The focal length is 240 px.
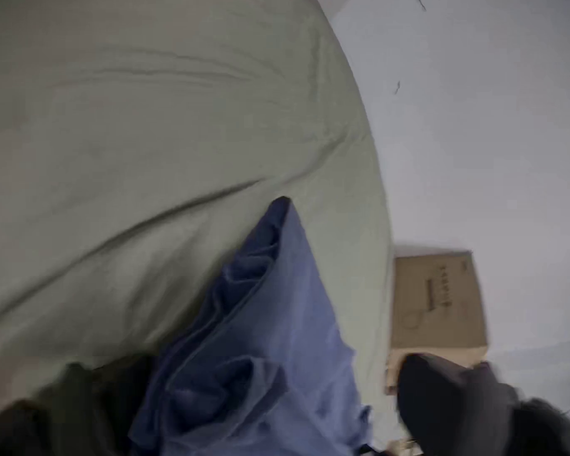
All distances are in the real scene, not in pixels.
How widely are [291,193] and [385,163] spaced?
0.999 metres

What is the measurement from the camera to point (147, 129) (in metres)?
0.084

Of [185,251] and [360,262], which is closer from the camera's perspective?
[185,251]

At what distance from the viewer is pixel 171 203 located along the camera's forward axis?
0.303ft

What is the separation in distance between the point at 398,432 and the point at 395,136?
1348 millimetres

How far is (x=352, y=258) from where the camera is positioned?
349mm

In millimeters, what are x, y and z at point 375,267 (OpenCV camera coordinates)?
(227, 96, 559)

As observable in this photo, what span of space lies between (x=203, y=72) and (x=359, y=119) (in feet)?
2.143

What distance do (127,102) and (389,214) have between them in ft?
4.144

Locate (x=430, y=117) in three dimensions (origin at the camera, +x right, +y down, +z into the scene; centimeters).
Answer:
(61.2, -48.2, 82.8)

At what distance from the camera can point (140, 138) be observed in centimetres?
8.0

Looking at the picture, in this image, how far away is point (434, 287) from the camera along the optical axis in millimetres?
1065

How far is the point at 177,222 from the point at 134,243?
23 millimetres

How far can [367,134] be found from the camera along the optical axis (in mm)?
787

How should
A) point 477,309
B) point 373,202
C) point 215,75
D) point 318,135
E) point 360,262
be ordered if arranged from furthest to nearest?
point 477,309 > point 373,202 > point 360,262 > point 318,135 > point 215,75

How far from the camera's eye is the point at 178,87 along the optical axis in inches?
3.87

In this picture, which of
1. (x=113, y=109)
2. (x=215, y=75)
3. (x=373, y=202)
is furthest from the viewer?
(x=373, y=202)

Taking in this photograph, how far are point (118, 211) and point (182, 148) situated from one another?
44 mm

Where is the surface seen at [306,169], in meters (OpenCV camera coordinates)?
(0.021, -0.057, 0.225)

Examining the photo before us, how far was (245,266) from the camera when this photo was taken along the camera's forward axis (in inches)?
4.95

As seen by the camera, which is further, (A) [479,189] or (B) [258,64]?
(A) [479,189]

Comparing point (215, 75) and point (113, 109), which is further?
point (215, 75)

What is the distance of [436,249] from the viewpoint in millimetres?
1200
